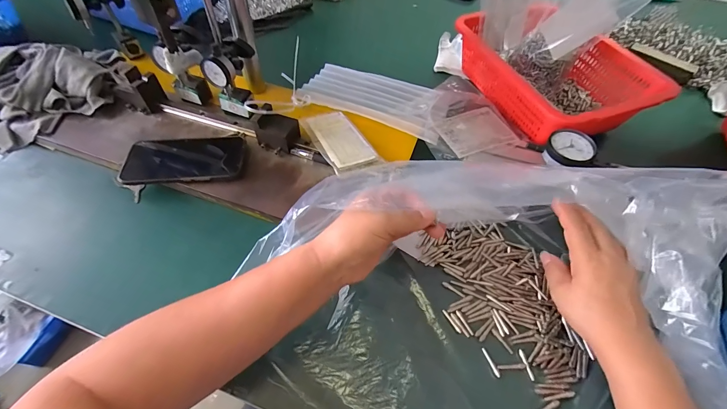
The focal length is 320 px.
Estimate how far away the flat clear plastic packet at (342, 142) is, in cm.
46.9
